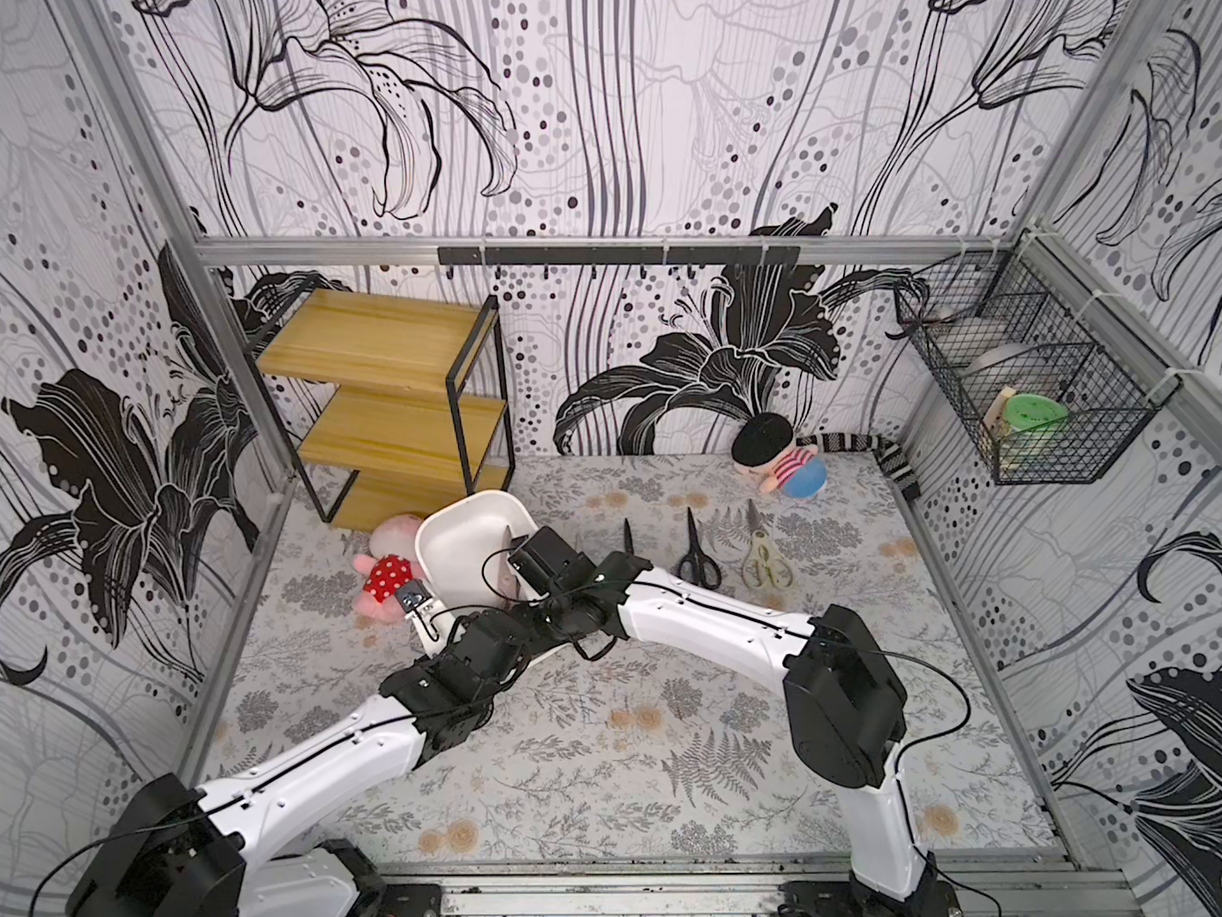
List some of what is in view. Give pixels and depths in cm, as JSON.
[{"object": "beige handled scissors", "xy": [760, 566], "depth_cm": 106.7}, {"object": "wooden three tier shelf", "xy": [381, 408], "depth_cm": 106.8}]
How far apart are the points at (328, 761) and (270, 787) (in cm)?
4.7
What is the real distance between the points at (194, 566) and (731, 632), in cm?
82.4
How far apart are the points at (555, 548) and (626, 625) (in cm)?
12.5
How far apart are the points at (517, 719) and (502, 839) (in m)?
0.157
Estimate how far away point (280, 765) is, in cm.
48.8
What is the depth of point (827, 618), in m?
0.537
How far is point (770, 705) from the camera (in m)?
0.919
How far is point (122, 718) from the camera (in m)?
0.830
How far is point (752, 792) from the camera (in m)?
0.847
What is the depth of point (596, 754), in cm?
88.0
